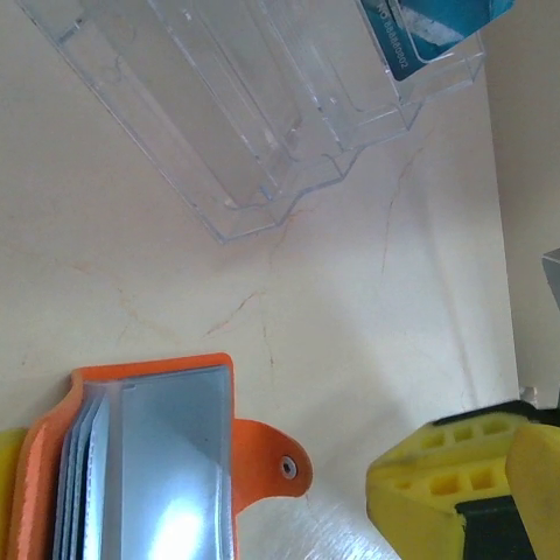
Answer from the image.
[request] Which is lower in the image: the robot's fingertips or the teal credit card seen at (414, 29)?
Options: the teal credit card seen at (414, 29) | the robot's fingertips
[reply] the robot's fingertips
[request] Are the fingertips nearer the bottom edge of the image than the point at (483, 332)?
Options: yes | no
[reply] yes
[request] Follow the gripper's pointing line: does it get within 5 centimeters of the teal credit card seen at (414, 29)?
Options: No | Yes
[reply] No
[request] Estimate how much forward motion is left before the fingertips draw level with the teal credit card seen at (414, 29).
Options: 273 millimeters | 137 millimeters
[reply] 137 millimeters
